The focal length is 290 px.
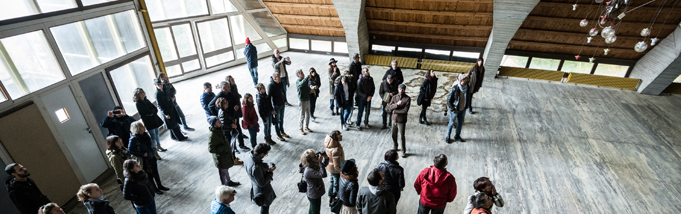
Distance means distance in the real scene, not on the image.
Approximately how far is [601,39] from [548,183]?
282 inches

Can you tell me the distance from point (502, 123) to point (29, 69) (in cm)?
951

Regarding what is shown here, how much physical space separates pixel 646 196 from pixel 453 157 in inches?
130

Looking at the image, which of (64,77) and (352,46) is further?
(352,46)

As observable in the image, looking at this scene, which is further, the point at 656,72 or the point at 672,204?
the point at 656,72

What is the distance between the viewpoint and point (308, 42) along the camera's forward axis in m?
13.9

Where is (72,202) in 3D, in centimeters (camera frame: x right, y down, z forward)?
(-445, 158, 483)

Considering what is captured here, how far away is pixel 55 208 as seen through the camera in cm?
293

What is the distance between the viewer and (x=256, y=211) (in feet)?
15.3

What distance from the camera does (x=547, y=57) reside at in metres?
11.0

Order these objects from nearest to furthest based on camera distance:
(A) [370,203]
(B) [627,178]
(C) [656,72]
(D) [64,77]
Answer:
(A) [370,203]
(D) [64,77]
(B) [627,178]
(C) [656,72]

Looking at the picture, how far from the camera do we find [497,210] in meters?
4.81

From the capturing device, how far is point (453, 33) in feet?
36.5

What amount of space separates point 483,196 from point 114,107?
22.2 feet

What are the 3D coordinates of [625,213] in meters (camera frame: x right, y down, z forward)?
(4.80, 1.79, 4.92)

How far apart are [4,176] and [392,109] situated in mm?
5946

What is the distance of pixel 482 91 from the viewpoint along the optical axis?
9.70m

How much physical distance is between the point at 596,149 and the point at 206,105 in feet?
28.2

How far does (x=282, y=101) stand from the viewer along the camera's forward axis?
20.0ft

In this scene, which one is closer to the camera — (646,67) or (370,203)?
(370,203)

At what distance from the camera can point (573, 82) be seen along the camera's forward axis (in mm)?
10508

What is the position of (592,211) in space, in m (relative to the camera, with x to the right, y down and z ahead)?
(4.25, 1.76, 4.91)

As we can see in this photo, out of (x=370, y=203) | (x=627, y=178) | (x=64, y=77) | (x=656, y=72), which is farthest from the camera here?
(x=656, y=72)
